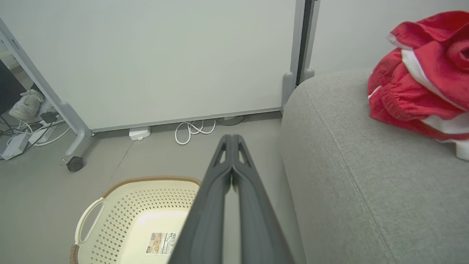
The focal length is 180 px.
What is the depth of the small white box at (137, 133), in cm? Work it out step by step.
True span ≈ 9.6 cm
Opposite edges: (129, 135), (150, 132)
Span in the image = √((150 - 129)² + (135 - 132)²) = 21 px
Depth = focal length · true span / span in the image = 180 · 9.6 / 21 = 82.3 cm
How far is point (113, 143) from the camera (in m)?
0.854
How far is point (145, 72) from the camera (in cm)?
65.5
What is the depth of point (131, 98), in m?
0.724
